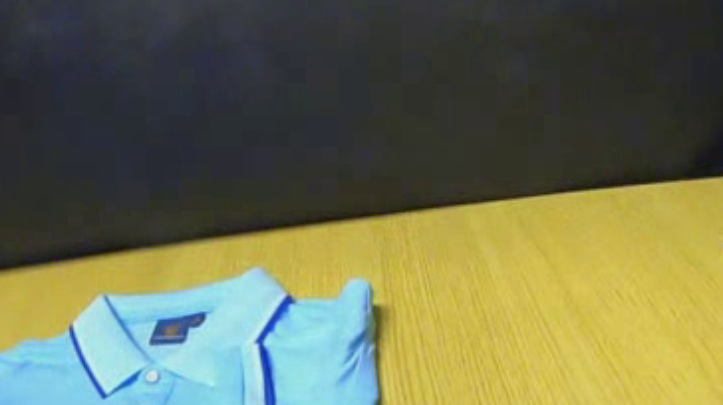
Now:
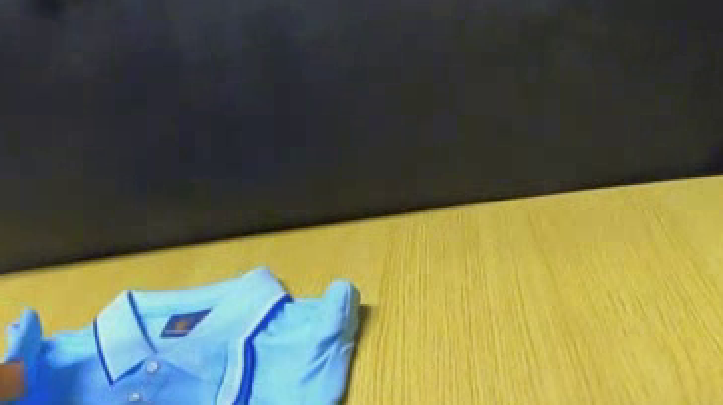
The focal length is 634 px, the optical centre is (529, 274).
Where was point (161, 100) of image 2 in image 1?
[148, 88]
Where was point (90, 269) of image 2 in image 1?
[53, 270]
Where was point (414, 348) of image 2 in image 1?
[434, 349]
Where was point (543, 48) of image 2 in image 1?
[543, 52]
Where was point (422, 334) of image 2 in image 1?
[438, 335]
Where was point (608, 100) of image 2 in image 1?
[599, 104]
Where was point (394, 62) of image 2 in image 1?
[397, 58]
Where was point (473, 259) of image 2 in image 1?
[475, 258]
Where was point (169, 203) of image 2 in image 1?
[146, 200]
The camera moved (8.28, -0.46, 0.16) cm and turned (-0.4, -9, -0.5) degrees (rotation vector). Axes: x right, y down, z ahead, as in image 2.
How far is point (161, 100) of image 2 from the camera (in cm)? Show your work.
In image 1: (148, 88)
Lens distortion: too large to triangulate
Depth ≈ 46.7 cm
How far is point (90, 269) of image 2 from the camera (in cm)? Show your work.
In image 1: (53, 270)
Lens distortion: too large to triangulate
Depth ≈ 54.6 cm
